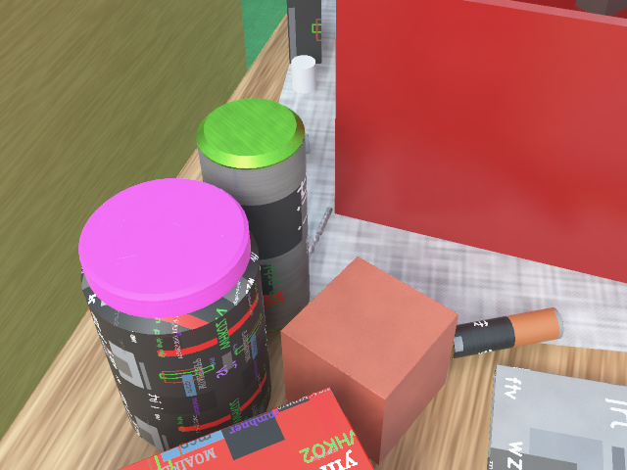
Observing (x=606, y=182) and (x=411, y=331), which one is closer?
(x=411, y=331)

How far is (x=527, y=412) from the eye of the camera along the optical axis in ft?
1.324

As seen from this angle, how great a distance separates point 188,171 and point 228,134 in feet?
0.628

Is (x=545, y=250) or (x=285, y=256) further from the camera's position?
(x=545, y=250)

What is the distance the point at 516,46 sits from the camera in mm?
391

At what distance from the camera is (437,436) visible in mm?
407

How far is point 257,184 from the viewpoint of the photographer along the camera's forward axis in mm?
367

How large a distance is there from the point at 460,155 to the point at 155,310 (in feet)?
0.715

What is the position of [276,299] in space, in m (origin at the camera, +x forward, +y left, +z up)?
(0.431, 0.020, -0.036)

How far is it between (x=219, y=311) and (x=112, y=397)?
13.6 centimetres

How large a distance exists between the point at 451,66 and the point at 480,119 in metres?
0.037

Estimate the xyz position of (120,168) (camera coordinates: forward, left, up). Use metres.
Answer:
(1.182, 0.294, 0.101)

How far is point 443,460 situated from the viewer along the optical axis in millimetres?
398

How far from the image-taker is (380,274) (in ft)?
1.321

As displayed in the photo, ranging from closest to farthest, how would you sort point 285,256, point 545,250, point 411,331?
point 411,331 < point 285,256 < point 545,250

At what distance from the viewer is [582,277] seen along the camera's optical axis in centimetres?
48.0

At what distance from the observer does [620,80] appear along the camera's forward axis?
385mm
